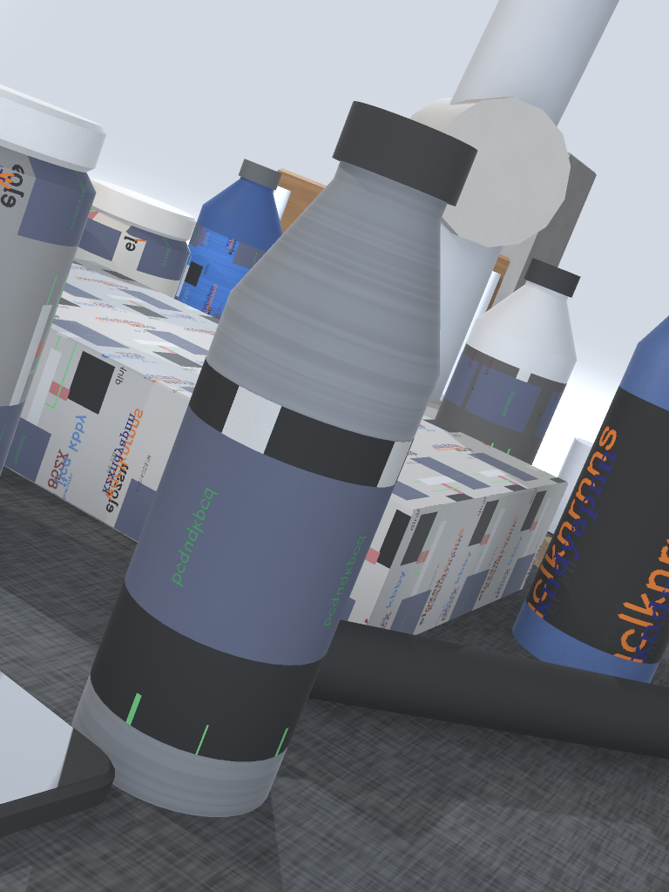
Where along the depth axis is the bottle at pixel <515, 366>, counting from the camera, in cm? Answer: 68.9 cm
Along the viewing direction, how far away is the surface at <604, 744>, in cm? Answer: 41.0 cm
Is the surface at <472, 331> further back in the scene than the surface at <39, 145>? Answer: yep
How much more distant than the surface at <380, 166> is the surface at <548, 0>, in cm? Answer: 50.6 cm
